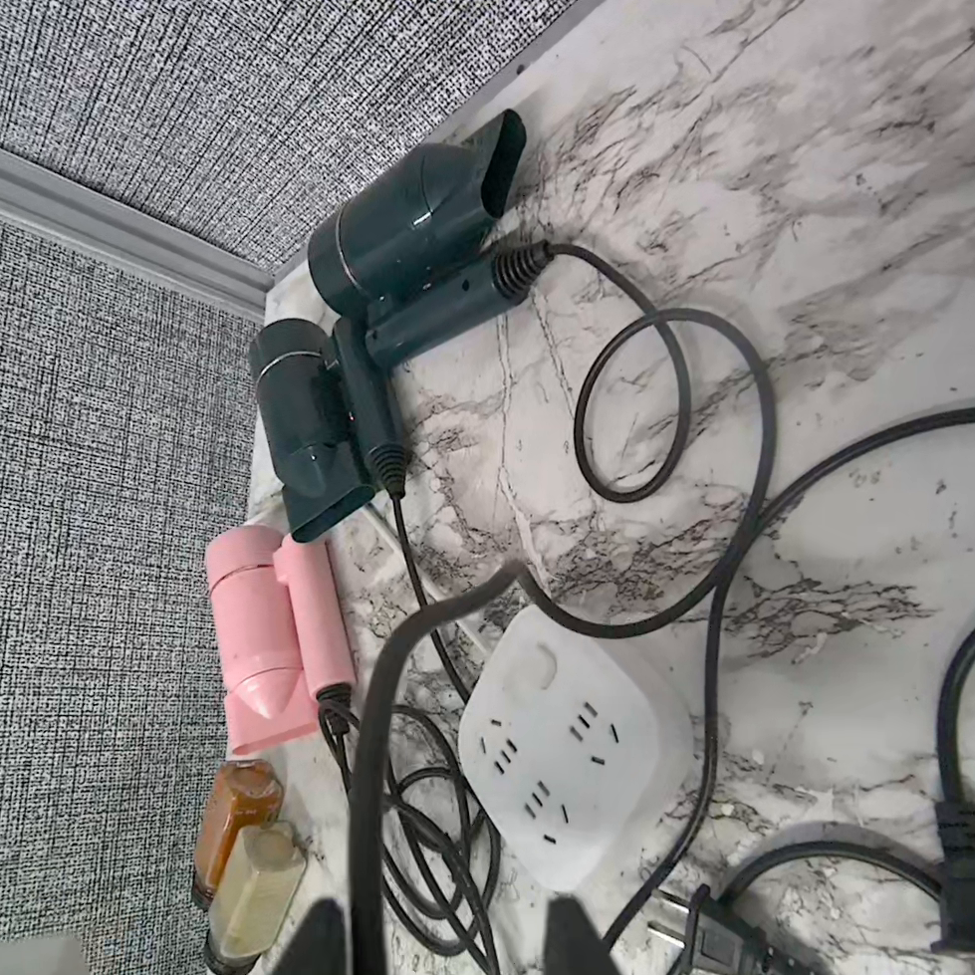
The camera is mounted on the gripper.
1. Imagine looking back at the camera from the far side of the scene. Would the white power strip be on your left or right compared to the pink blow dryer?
left
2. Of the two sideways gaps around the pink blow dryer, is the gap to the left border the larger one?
no
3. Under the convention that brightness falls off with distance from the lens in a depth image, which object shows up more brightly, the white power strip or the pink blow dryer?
the white power strip
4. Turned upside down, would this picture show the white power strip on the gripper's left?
yes
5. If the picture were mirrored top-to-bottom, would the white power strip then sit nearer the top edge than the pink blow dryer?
yes
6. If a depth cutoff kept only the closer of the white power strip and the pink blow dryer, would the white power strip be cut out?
no
